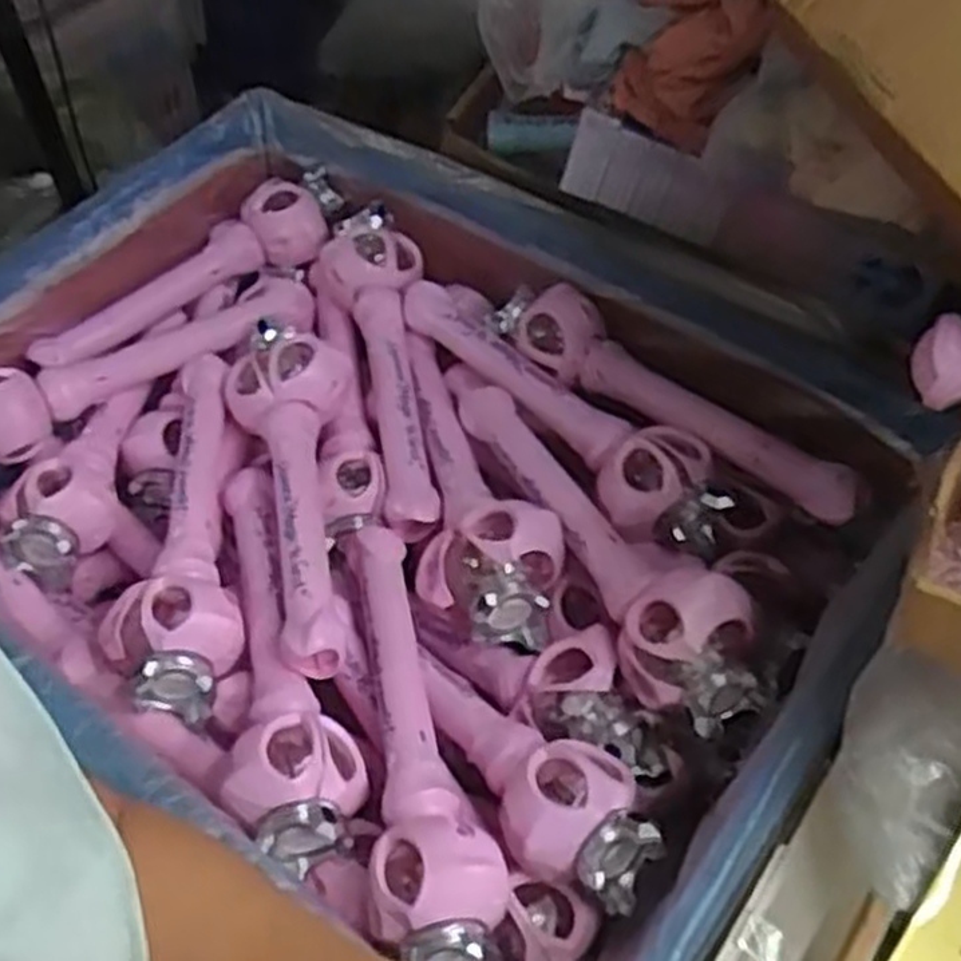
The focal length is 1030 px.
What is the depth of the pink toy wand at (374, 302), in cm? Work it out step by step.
Opposite edges: (365, 215), (389, 525)
True span ~ 29.1 cm
Span in the image = sqrt((389 - 365)**2 + (525 - 215)**2) = 311 px
Depth = focal length * true span / span in the image = 1030 * 29.1 / 311 = 96.4 cm
